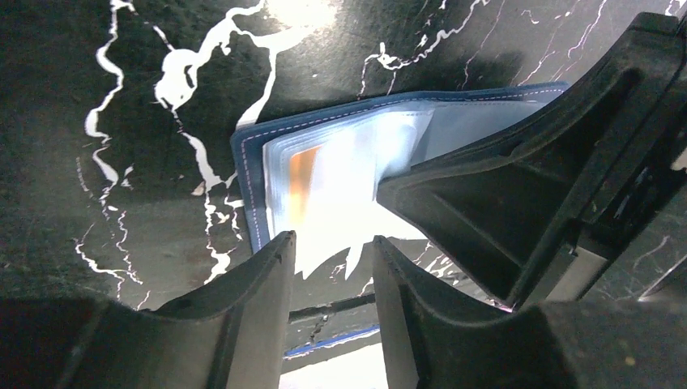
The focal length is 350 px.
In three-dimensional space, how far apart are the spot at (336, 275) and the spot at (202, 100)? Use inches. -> 6.8 inches
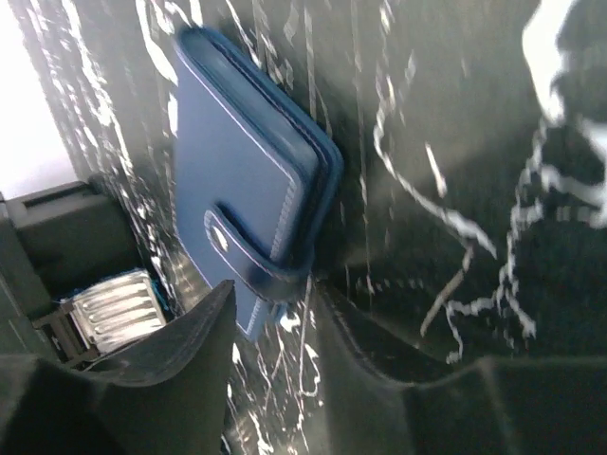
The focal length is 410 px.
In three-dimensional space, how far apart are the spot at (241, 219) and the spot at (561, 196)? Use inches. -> 3.7 inches
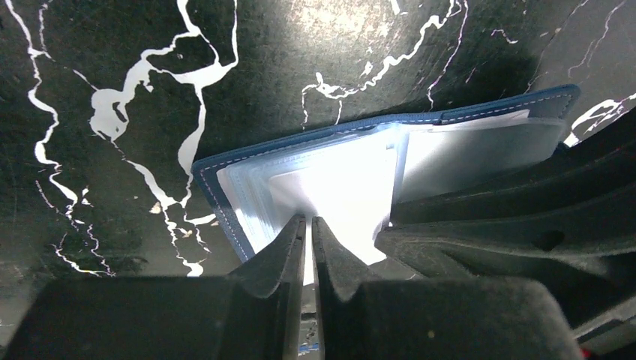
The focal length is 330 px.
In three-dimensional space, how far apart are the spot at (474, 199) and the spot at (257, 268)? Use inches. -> 4.2 inches
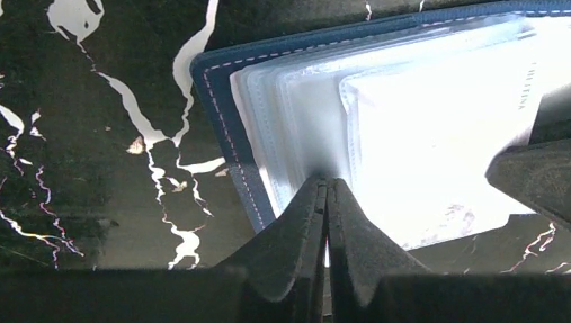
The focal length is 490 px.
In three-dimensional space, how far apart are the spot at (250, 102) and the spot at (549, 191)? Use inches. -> 3.7 inches
